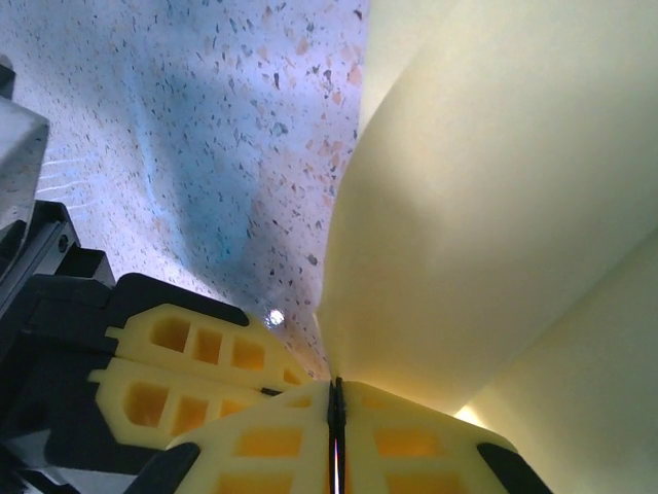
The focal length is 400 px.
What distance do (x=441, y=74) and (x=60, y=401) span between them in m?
0.105

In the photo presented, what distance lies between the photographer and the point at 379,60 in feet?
0.255

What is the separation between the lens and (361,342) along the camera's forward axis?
109 millimetres

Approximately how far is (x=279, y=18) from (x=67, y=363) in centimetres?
9.6

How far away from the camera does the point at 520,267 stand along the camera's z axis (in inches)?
2.80

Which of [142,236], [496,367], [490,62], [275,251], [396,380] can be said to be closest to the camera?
[490,62]

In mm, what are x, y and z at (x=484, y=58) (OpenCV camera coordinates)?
(24, -31, 63)

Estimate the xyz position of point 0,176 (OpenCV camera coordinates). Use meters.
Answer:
(-0.059, -0.013, 0.072)

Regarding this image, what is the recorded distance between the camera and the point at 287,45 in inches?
3.67

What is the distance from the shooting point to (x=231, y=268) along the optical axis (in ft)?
0.503

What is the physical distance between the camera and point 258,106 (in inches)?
4.27

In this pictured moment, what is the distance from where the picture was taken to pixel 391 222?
0.293 feet

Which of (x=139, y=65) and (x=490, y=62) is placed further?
(x=139, y=65)

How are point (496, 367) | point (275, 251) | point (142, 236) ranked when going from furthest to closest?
1. point (142, 236)
2. point (275, 251)
3. point (496, 367)

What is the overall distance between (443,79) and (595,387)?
60mm

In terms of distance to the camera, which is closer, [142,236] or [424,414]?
[424,414]

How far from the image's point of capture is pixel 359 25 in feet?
0.256

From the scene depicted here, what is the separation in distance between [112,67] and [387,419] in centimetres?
17.4

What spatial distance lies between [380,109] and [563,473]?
0.270 feet

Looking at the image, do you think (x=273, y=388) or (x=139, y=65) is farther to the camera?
(x=139, y=65)

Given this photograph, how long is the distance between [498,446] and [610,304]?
1.13 inches

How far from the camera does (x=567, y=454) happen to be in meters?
0.078

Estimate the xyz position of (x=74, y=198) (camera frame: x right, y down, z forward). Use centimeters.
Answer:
(-18.7, -3.9, 29.1)
